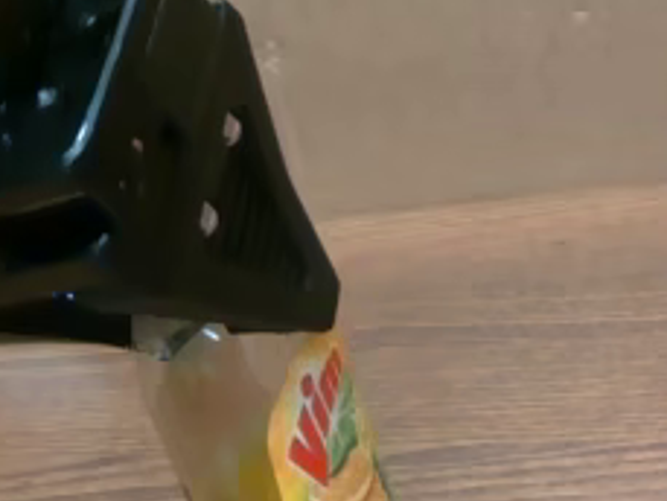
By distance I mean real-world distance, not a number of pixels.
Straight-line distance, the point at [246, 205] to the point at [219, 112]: 2.8 centimeters.
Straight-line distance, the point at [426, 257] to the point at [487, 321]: 8.8 centimeters.
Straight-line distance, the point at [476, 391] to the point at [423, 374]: 3.0 centimeters.
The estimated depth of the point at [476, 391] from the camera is 44.3 centimeters.
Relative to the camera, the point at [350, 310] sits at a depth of 53.3 centimeters.
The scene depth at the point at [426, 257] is 57.5 centimeters.
